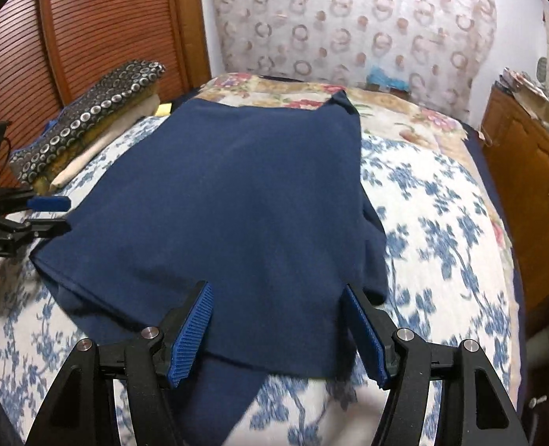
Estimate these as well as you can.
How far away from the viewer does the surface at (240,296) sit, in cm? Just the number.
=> 13.1
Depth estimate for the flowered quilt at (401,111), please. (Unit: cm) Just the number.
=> 96.0
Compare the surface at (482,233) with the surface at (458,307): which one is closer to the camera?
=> surface at (458,307)
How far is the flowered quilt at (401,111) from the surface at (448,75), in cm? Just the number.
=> 90.4
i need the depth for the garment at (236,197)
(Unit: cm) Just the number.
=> 16.9
